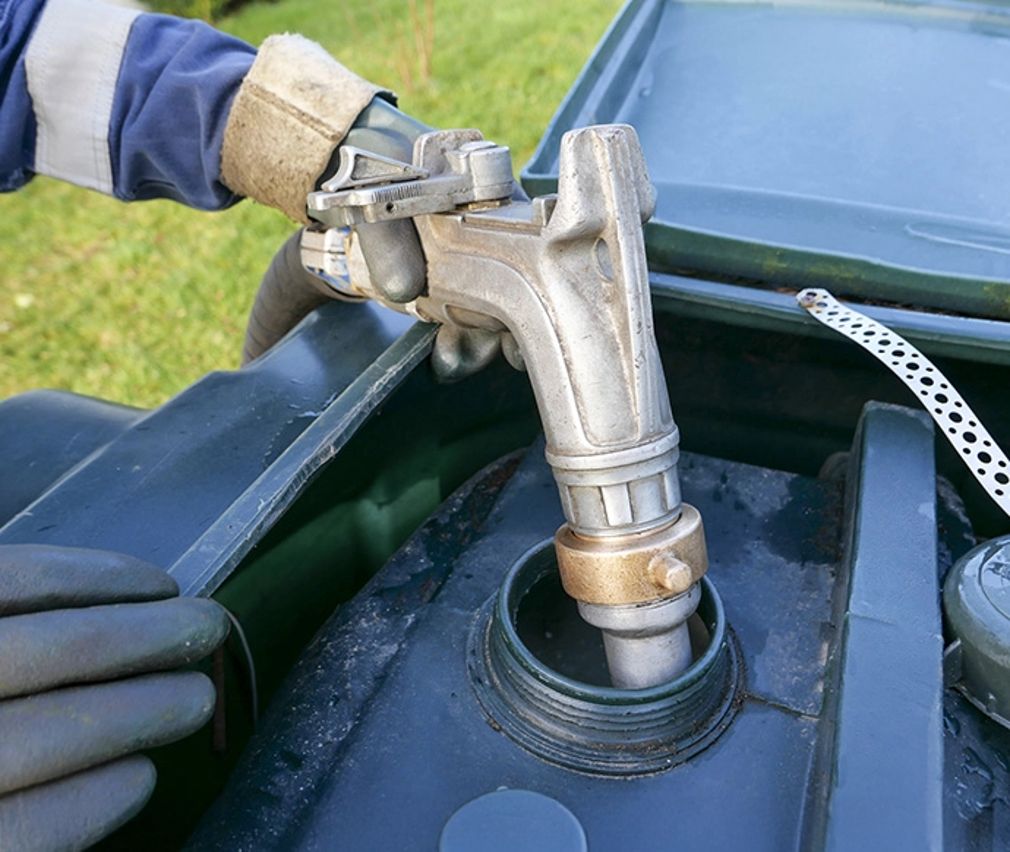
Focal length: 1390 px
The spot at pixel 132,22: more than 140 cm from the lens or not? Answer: no
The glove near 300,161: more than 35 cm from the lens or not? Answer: yes
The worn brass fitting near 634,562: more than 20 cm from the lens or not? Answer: yes
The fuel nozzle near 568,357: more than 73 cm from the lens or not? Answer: no
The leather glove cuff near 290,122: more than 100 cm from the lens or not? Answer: no
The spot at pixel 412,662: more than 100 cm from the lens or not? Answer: no
